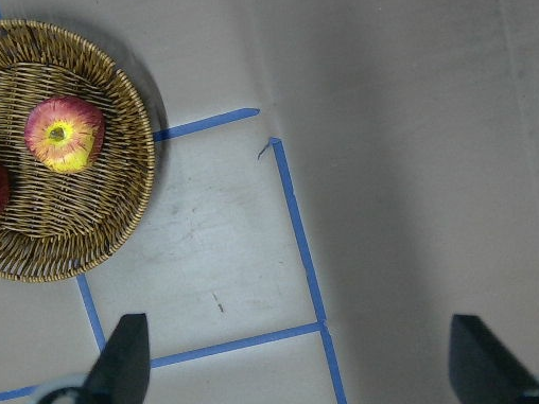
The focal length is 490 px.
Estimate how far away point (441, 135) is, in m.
0.481
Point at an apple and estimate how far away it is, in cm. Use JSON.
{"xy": [65, 128], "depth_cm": 42.5}
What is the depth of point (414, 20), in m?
0.468
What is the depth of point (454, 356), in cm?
14.2
